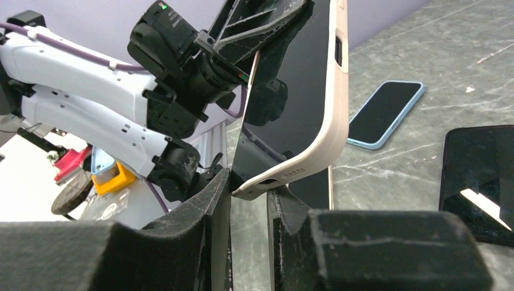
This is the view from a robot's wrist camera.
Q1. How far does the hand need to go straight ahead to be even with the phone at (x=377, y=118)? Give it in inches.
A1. Approximately 9.0 inches.

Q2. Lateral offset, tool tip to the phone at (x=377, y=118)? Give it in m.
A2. Roughly 0.195 metres right for the phone at (x=377, y=118).

